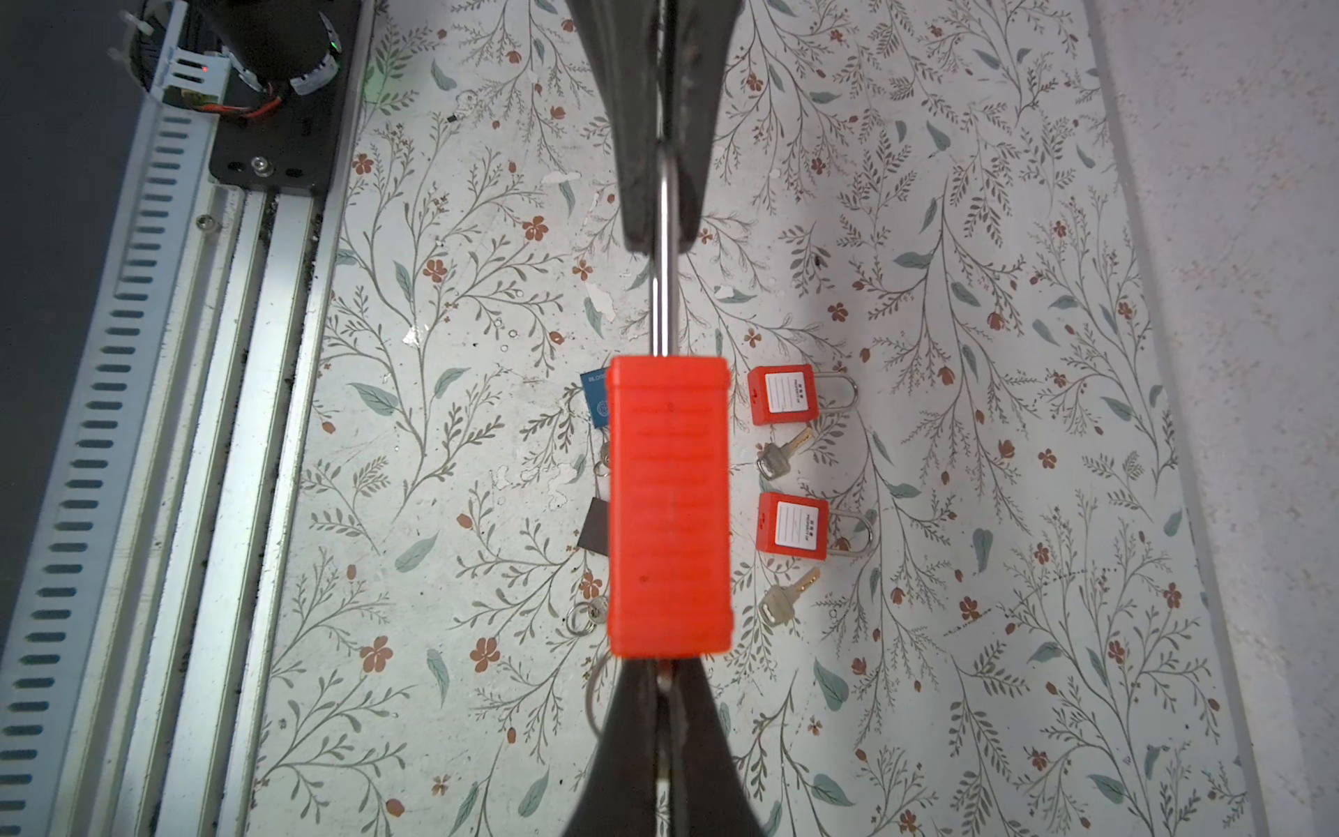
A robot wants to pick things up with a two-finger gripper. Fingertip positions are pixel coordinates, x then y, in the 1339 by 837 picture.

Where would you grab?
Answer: [[737, 400], [819, 395]]

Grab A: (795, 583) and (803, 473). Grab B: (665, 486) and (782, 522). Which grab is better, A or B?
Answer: A

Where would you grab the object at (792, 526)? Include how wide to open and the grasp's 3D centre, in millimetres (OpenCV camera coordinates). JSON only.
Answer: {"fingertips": [[743, 519], [831, 531]], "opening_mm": 68, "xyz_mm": [89, 82, 341]}

